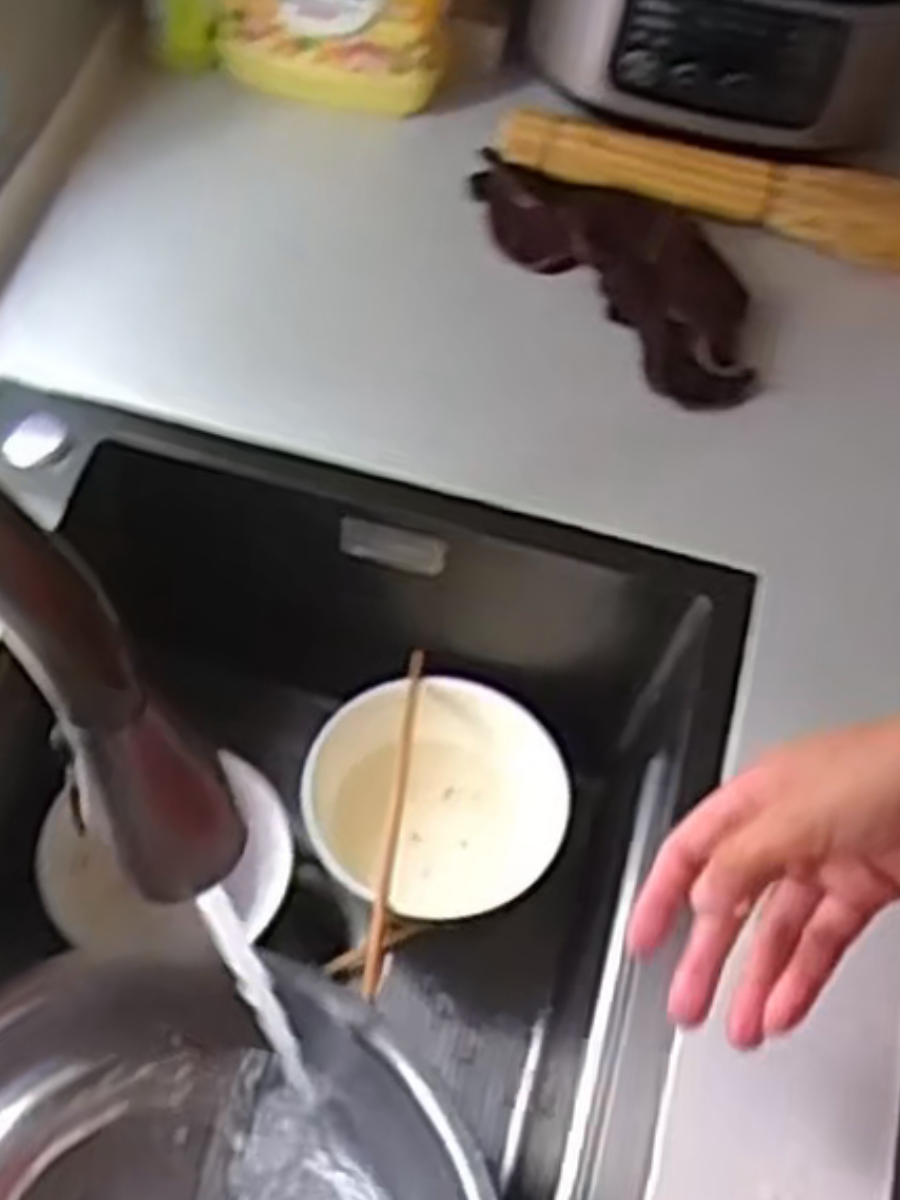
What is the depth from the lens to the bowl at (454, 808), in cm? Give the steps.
Edge pixels: (299, 798), (572, 798)
Physical size across the view ~ 16.6 cm
Apparent size = 572 - 299 = 273 px
Focal length ~ 1430 px
Depth = focal length * physical size / apparent size = 1430 * 16.6 / 273 = 87.0 cm
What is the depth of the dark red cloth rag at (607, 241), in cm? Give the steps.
Edge pixels: (488, 150), (754, 389)
Physical size across the view ~ 21.4 cm
Apparent size = sqrt((754 - 488)**2 + (389 - 150)**2) = 358 px
Depth = focal length * physical size / apparent size = 1430 * 21.4 / 358 = 85.5 cm
